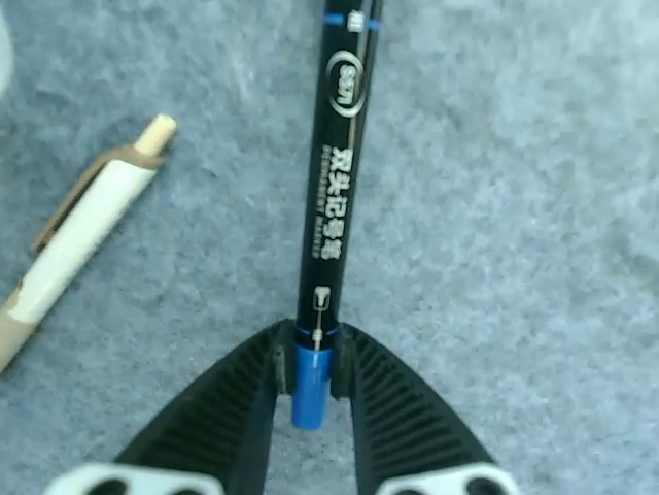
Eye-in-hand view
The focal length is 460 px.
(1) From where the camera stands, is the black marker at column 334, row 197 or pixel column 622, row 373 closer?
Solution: black marker at column 334, row 197
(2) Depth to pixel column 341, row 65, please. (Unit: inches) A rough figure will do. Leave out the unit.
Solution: 4
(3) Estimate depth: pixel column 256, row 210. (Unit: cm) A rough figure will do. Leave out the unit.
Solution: 13
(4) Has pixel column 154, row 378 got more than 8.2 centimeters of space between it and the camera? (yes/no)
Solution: Yes
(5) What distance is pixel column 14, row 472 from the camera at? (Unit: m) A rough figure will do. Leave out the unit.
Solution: 0.17
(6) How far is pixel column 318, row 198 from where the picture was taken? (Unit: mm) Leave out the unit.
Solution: 108
